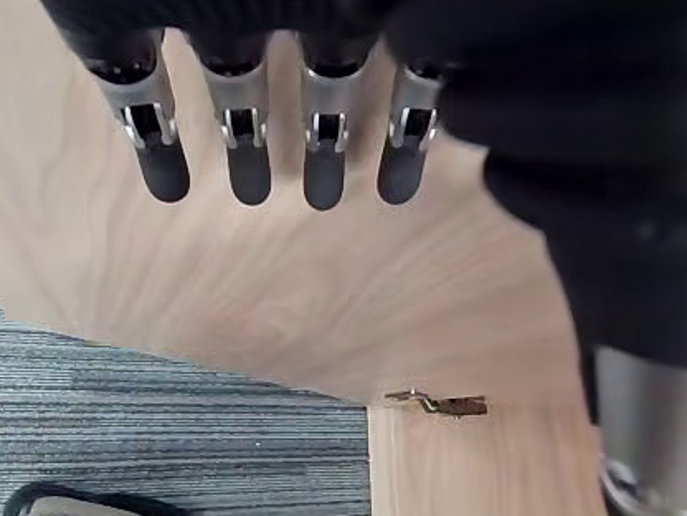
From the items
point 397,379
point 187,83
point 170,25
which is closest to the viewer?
point 170,25

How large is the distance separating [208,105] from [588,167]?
0.117 meters

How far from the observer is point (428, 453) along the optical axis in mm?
616

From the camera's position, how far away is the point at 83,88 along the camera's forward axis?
0.447 ft

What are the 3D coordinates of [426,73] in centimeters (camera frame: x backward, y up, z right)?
(-10.8, 3.8, 1.7)

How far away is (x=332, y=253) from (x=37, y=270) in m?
0.213

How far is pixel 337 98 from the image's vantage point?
4.71 inches

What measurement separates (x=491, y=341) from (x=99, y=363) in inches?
18.25

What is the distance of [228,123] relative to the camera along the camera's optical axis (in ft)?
0.428

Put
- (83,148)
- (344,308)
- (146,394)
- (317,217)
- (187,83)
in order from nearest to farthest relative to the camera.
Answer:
(187,83) → (83,148) → (317,217) → (344,308) → (146,394)

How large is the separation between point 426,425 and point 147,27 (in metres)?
0.622

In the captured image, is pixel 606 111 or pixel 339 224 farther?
pixel 339 224

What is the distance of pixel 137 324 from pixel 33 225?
0.643 ft

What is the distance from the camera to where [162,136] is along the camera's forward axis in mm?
125

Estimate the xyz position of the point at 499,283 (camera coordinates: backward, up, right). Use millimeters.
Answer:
(-232, -12, 70)

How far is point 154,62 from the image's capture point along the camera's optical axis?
0.329 feet

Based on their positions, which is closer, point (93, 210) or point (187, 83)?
point (187, 83)

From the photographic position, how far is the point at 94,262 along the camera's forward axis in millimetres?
280

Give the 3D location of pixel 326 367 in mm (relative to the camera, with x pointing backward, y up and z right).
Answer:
(-468, -104, -16)

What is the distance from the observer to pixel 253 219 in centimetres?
20.0

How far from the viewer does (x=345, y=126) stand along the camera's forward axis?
0.436 ft

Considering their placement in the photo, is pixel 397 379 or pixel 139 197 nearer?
pixel 139 197

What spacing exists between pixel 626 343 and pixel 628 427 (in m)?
0.015
